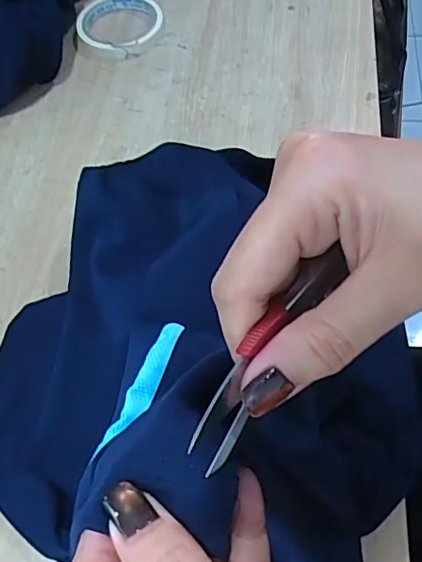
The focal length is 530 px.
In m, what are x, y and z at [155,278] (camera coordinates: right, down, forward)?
(-0.038, -0.002, 0.372)

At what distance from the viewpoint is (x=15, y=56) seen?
535 mm

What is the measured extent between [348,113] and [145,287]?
0.29 meters

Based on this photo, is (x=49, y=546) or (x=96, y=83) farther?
(x=96, y=83)

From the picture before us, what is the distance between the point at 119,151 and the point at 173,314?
0.23 metres

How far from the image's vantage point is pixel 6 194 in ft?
1.65

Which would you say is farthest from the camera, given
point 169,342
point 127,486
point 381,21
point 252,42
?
point 381,21

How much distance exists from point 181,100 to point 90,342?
288 mm

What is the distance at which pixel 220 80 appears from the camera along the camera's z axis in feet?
1.83

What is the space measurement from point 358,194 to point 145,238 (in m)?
0.26

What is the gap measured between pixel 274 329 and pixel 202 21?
530 millimetres

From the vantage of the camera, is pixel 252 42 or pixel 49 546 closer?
pixel 49 546

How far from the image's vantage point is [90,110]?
54.8cm

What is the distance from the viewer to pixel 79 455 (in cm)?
35.1

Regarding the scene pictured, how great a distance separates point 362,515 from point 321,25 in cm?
49.2

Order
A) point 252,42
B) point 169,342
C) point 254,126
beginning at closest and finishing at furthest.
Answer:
point 169,342
point 254,126
point 252,42

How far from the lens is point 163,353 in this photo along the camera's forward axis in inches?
12.12

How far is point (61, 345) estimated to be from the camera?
386mm

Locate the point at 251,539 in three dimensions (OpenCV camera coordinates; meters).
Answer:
(0.013, 0.084, 0.169)

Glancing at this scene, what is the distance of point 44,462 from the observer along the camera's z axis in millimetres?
358

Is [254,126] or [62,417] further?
[254,126]

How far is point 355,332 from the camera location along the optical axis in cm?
15.1

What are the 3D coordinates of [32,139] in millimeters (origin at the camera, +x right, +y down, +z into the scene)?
(-171, -136, 537)
